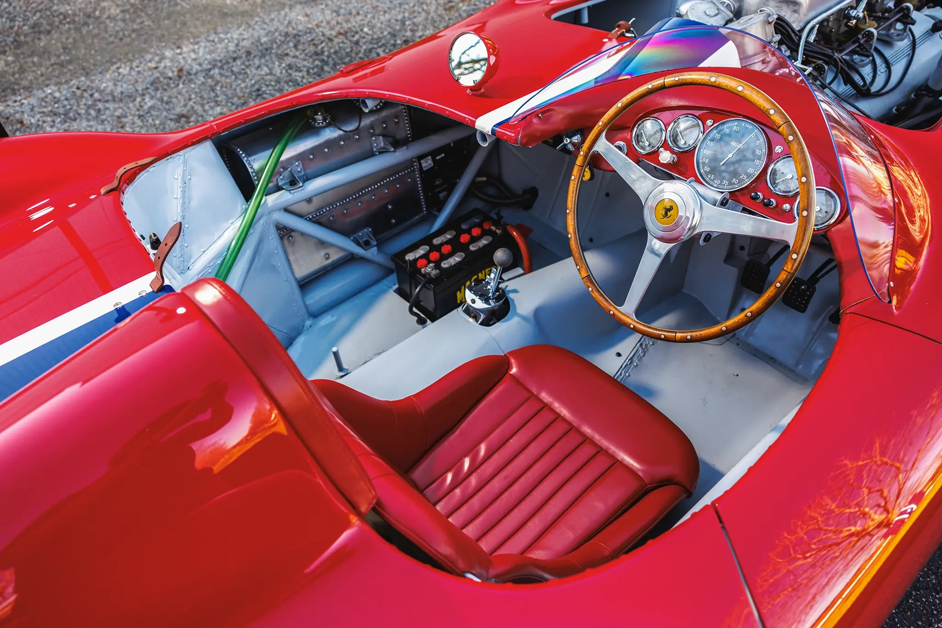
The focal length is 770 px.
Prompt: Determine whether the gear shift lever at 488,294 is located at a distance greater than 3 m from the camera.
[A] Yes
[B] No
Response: B

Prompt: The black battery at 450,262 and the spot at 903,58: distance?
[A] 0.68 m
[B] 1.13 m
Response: B

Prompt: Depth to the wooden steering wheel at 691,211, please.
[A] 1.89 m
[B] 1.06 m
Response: B

